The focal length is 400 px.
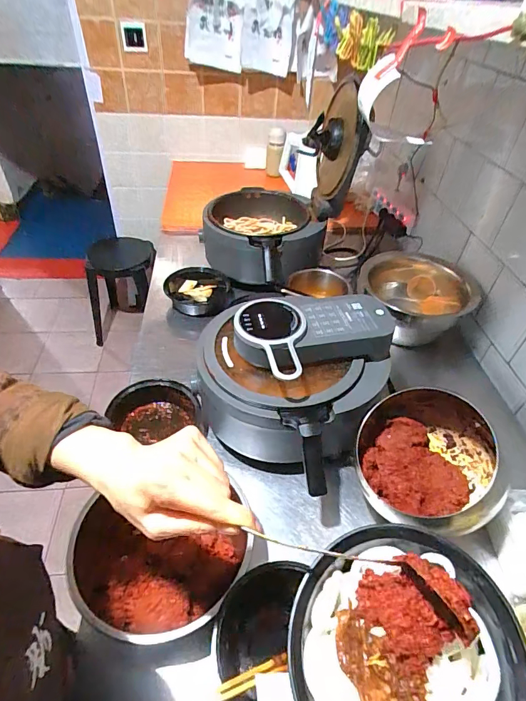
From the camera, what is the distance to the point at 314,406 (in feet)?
1.959

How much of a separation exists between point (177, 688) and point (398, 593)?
37.0 cm

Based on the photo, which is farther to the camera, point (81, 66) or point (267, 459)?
point (81, 66)

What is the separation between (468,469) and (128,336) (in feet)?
6.148

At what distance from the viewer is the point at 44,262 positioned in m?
2.484

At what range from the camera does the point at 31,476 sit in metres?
0.363

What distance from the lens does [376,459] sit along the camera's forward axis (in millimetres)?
663

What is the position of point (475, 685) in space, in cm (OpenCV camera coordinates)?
(15.9, 25.1, 29.7)

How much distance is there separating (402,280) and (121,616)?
3.040 ft

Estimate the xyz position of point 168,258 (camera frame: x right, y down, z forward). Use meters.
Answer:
(-0.470, -0.461, 1.975)

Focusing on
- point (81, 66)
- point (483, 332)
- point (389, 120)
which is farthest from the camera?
point (81, 66)

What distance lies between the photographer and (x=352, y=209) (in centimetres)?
144.5

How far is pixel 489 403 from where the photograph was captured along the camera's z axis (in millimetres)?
867

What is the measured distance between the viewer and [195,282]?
3.622 ft

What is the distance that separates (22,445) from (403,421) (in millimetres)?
553

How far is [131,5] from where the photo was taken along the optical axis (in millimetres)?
1215

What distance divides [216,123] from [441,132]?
87.7 centimetres

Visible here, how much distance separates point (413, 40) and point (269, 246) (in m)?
0.589

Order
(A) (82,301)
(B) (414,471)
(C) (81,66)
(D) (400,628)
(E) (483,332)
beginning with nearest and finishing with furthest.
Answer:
(D) (400,628) < (B) (414,471) < (E) (483,332) < (C) (81,66) < (A) (82,301)

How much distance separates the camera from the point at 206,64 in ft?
4.515

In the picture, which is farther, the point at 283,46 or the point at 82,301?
the point at 82,301

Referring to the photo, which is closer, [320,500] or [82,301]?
[320,500]

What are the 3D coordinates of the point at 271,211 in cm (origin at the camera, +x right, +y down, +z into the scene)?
(2.5, -41.3, 117.2)
